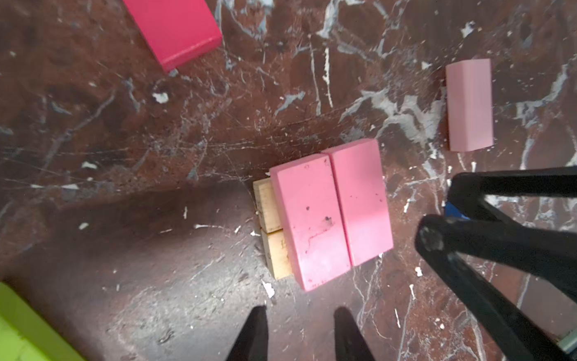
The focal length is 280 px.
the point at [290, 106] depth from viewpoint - 0.16 meters
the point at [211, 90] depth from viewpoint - 0.14 meters
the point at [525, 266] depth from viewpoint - 0.08 meters
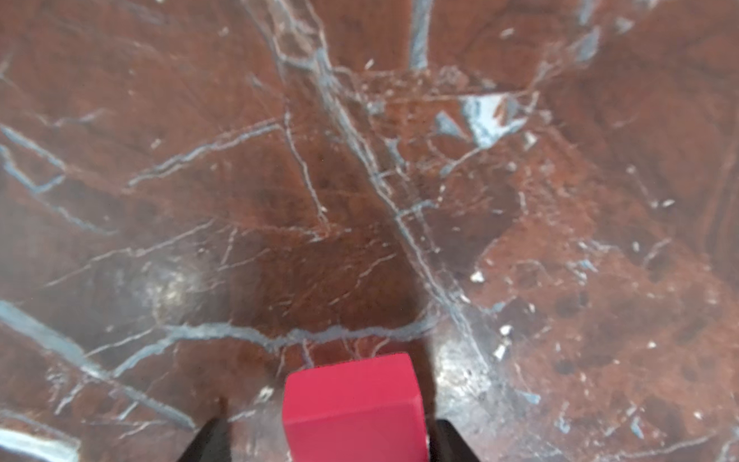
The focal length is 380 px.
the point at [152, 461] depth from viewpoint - 0.10 meters
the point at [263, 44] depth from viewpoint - 0.07 meters
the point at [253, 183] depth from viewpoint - 0.08 meters
